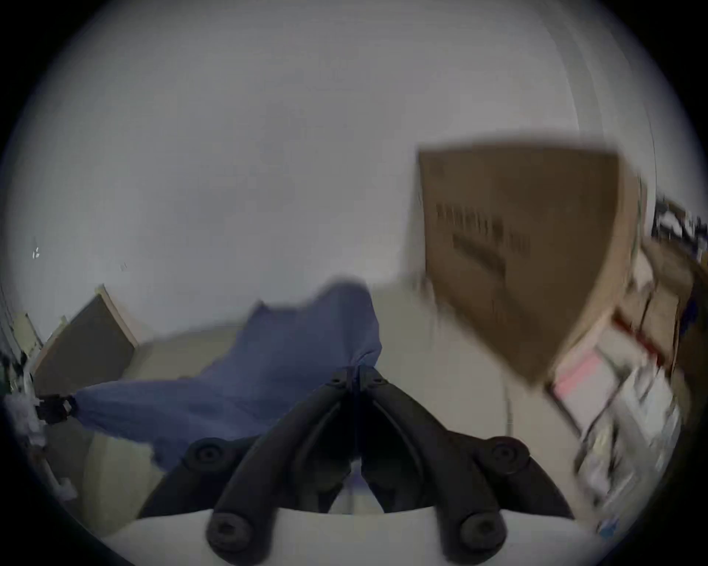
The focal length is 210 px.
Need to know the nearer one: pixel [388, 221] or pixel [455, 194]. -> Comparing pixel [388, 221] and pixel [455, 194], the smaller distance from the camera belongs to pixel [455, 194].
Need to know the nearer one: pixel [232, 266] or pixel [287, 159]. -> Comparing pixel [232, 266] and pixel [287, 159], the smaller distance from the camera belongs to pixel [287, 159].
Estimate the camera's range to pixel [426, 220]. (in cm) -> From where the picture was taken, pixel [426, 220] is about 68.1 centimeters away.
